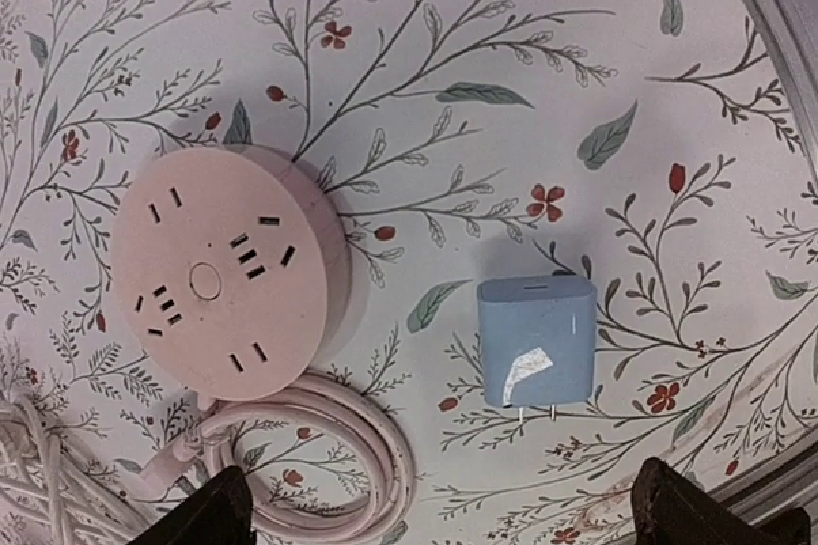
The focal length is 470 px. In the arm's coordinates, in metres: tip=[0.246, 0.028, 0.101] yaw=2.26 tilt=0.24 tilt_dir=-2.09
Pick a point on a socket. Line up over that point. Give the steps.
Socket: pixel (224, 272)
Where the gripper would land: (459, 337)
Offset right in the image ≈ -0.082 m
Offset up in the image ≈ 0.034 m
Image right, in the arm's axes = (cos(yaw), sin(yaw)) = (cos(2.26), sin(2.26)) = (-0.636, 0.772)
Image up, in the arm's axes = (-sin(yaw), cos(yaw)) = (-0.772, -0.636)
Move = offset right × image right + offset up × image up = -0.082 × (-0.636, 0.772) + 0.034 × (-0.772, -0.636) = (0.026, -0.085) m
Target = tip + move = (0.246, 0.028) + (0.026, -0.085) = (0.272, -0.057) m
Length of the move = √(0.026² + (-0.085)²) = 0.089 m
Lined up before the move (within 0.02 m)? 0.089 ≥ 0.02, so no
